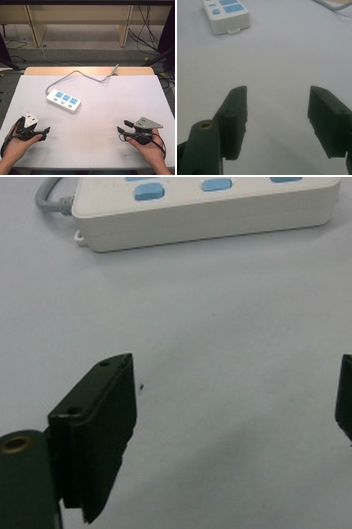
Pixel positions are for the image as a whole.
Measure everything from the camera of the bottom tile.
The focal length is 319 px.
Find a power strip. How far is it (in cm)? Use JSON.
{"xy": [209, 205], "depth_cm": 18.8}
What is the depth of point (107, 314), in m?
0.19
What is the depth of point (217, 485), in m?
0.13
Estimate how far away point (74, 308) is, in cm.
19.1
